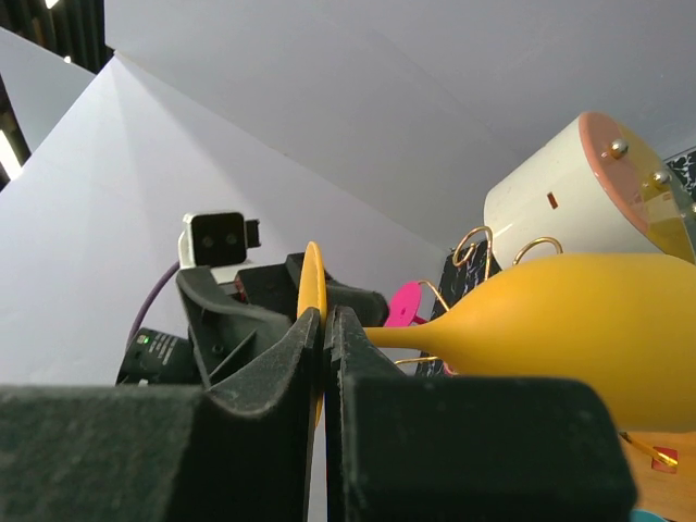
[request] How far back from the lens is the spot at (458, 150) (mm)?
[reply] approx. 875mm
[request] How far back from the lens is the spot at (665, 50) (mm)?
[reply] approx. 587mm
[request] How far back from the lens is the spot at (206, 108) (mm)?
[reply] approx. 1005mm
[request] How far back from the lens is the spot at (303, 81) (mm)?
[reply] approx. 853mm
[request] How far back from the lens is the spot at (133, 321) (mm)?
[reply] approx. 834mm
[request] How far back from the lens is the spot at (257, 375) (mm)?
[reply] approx. 83mm
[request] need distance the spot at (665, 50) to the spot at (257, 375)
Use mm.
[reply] approx. 751mm
